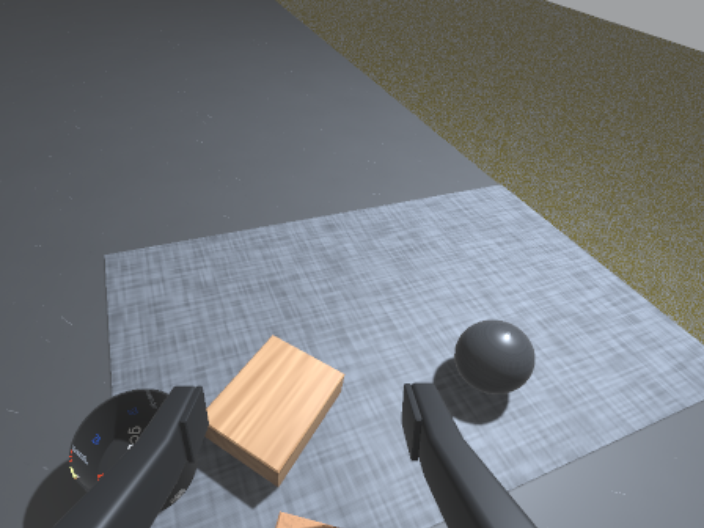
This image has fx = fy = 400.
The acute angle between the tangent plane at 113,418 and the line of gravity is 2°.
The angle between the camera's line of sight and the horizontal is 41°.
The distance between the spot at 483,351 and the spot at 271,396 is 12.2 cm.
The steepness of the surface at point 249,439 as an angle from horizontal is 1°.
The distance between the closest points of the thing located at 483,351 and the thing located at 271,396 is 7.1 cm.
